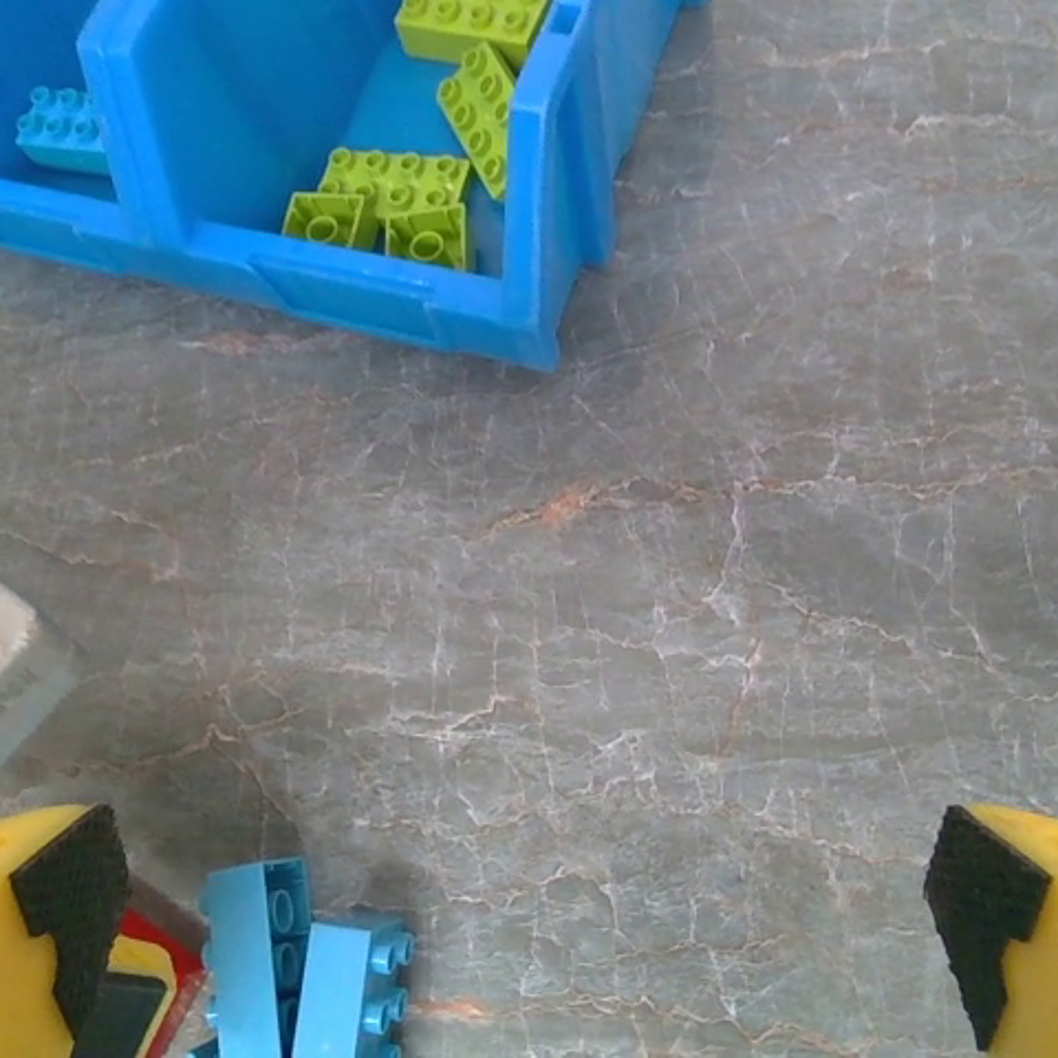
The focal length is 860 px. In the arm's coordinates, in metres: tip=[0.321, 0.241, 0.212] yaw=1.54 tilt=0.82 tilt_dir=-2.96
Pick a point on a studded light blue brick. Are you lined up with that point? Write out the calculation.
Studded light blue brick: pixel (360, 953)
Going straight down, the gripper lands at: (656, 835)
Gap right in the picture ≈ -0.085 m
Gap up in the picture ≈ -0.033 m
Picture right, in the arm's axes = (cos(yaw), sin(yaw)) = (cos(1.54), sin(1.54)) = (0.031, 1.000)
Picture up, in the arm's axes = (-sin(yaw), cos(yaw)) = (-1.000, 0.031)
Move = gap right × picture right + gap up × picture up = -0.085 × (0.031, 1.000) + (-0.033) × (-1.000, 0.031) = (0.030, -0.086) m
Goal = tip + move = (0.321, 0.241) + (0.030, -0.086) = (0.351, 0.155) m
Distance to move = √(0.030² + (-0.086)²) = 0.091 m
Lined up (within 0.02 m)? 0.091 ≥ 0.02, so no
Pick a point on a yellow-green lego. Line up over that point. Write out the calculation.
Yellow-green lego: pixel (477, 93)
Going straight down, the gripper lands at: (656, 835)
Gap right in the picture ≈ -0.057 m
Gap up in the picture ≈ 0.291 m
Picture right, in the arm's axes = (cos(yaw), sin(yaw)) = (cos(1.54), sin(1.54)) = (0.031, 1.000)
Picture up, in the arm's axes = (-sin(yaw), cos(yaw)) = (-1.000, 0.031)
Move = gap right × picture right + gap up × picture up = -0.057 × (0.031, 1.000) + 0.291 × (-1.000, 0.031) = (-0.293, -0.048) m
Goal = tip + move = (0.321, 0.241) + (-0.293, -0.048) = (0.028, 0.193) m
Distance to move = √((-0.293)² + (-0.048)²) = 0.297 m
Lined up before moving (within 0.02 m)? 0.297 ≥ 0.02, so no
